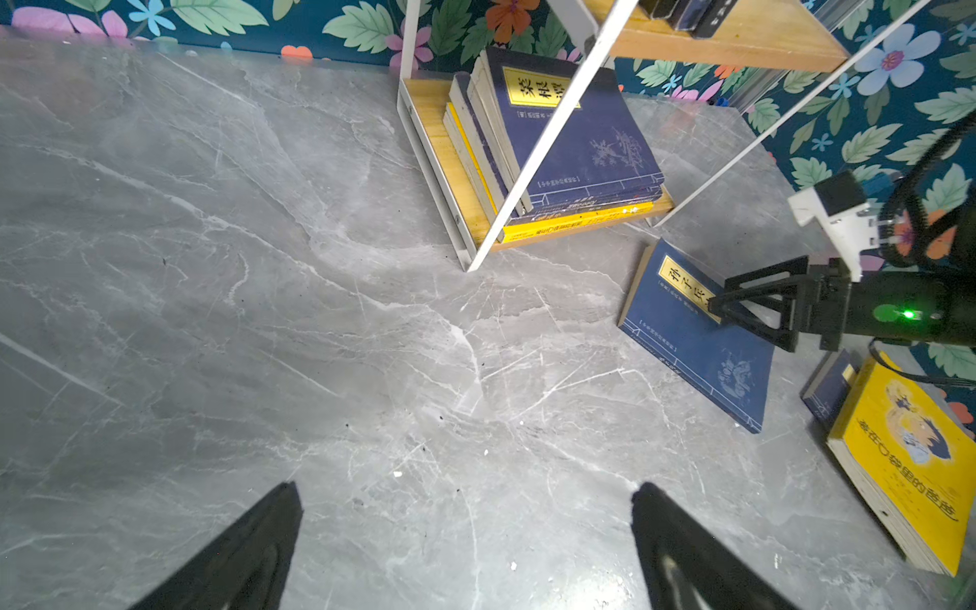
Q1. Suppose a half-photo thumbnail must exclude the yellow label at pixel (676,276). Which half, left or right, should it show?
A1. Left.

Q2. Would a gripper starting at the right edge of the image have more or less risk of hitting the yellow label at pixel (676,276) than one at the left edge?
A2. More.

